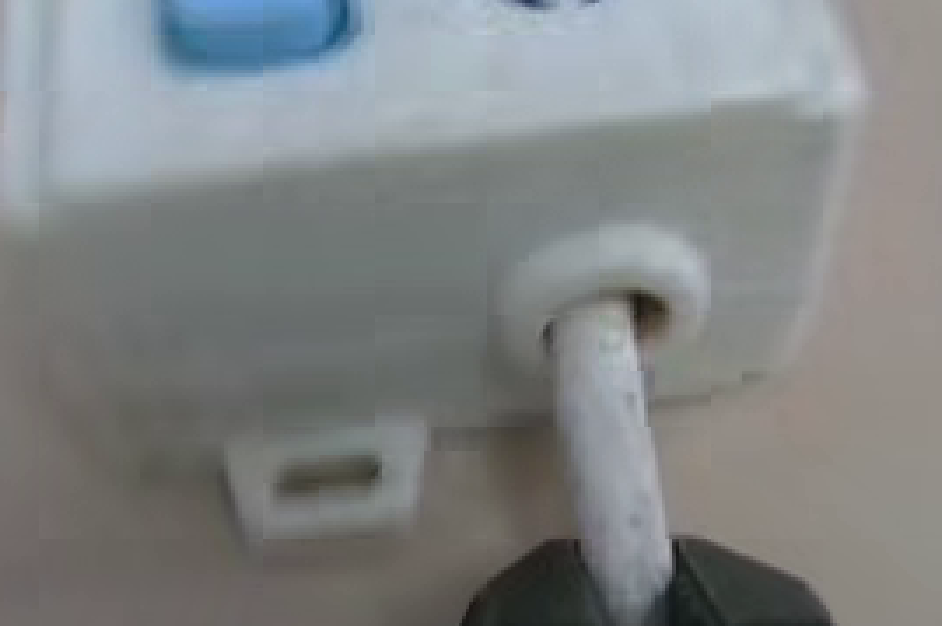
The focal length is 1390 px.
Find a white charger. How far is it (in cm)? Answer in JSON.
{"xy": [421, 26], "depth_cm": 9.3}
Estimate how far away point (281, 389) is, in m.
0.102
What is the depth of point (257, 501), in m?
0.107
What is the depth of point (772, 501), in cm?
10.8
